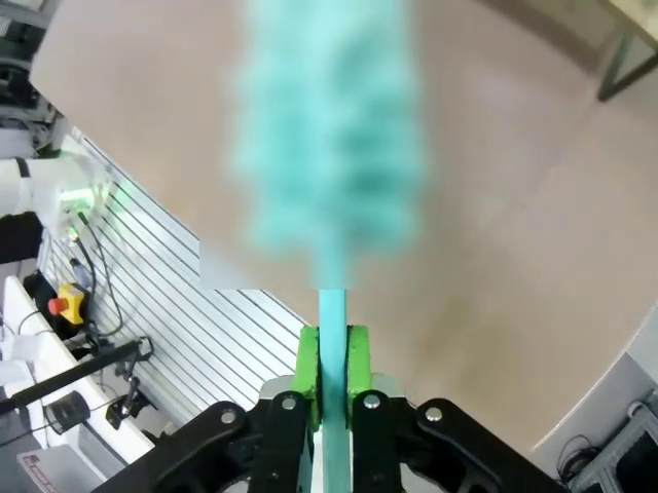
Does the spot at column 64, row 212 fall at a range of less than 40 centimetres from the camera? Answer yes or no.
No.
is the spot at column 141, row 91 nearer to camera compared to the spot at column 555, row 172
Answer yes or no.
No.
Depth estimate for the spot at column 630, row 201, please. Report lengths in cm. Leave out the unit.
32.4
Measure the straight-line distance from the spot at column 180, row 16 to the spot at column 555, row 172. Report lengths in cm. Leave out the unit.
55.8
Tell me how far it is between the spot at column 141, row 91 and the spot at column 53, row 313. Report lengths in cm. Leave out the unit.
58.9
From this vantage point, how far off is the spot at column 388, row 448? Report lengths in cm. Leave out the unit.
8.3
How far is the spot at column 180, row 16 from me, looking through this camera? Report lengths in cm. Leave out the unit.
45.4
